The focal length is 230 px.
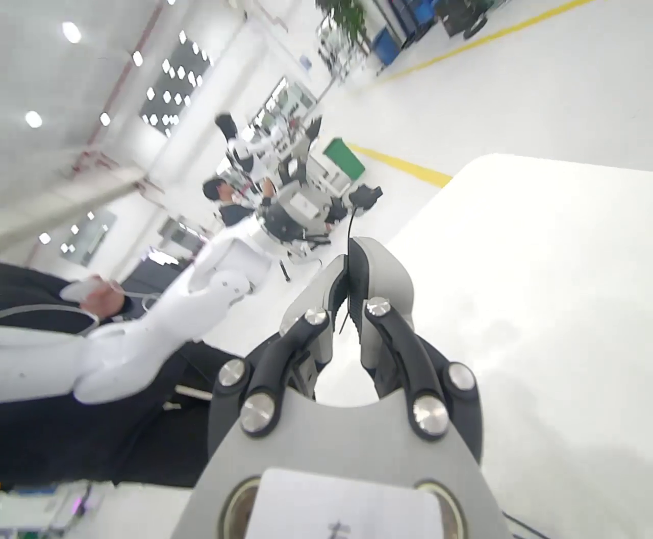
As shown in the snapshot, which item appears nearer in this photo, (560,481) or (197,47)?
(560,481)

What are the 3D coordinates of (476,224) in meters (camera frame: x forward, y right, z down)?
(0.403, 0.232, -0.048)

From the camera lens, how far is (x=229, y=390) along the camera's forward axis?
65 mm

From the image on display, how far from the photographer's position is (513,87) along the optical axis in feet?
5.157

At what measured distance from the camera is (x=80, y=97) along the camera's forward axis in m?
4.514

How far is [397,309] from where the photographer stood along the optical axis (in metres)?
0.099

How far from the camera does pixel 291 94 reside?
5806 millimetres

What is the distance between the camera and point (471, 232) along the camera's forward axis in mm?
401

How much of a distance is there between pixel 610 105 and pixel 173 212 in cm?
784.0

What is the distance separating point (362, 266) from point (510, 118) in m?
1.890

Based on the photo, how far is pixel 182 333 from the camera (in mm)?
389

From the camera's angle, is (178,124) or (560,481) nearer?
(560,481)

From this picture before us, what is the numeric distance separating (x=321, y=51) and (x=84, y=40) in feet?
14.307

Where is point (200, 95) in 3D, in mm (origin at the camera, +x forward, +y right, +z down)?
(5488, -3508, -3783)

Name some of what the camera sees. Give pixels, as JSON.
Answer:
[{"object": "zip tie", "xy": [350, 230]}]

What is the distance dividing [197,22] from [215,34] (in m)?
0.360

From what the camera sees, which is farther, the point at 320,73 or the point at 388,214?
the point at 320,73

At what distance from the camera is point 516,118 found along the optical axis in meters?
1.403
